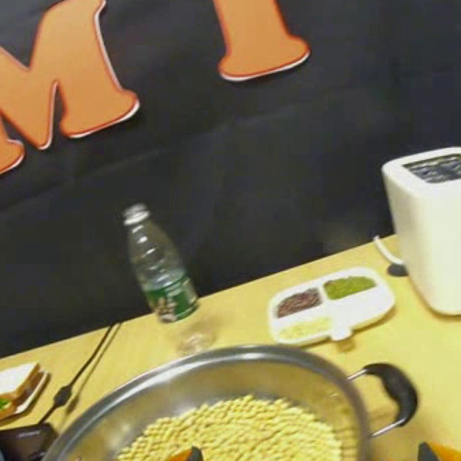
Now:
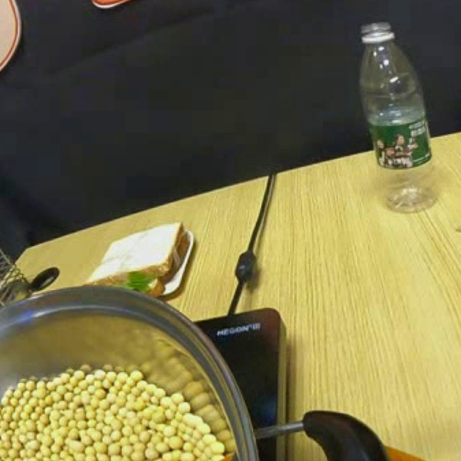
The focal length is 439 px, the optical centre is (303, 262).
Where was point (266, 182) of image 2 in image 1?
[107, 330]
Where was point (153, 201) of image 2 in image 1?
[38, 342]
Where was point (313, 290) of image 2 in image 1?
hidden
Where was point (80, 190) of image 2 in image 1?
out of view
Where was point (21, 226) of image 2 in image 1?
out of view
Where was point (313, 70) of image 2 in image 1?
hidden
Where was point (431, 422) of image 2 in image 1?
out of view
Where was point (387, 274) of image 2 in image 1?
hidden
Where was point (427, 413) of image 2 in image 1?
out of view
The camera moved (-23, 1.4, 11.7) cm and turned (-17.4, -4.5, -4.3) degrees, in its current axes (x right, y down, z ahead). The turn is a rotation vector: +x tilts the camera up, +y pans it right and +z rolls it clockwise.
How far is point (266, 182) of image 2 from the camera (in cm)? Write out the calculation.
In image 1: (107, 330)
Lens distortion: too large to triangulate
Depth by eye ≈ 64.3 cm
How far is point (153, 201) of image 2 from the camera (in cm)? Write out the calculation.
In image 1: (38, 342)
Lens distortion: too large to triangulate
Depth by eye ≈ 73.0 cm
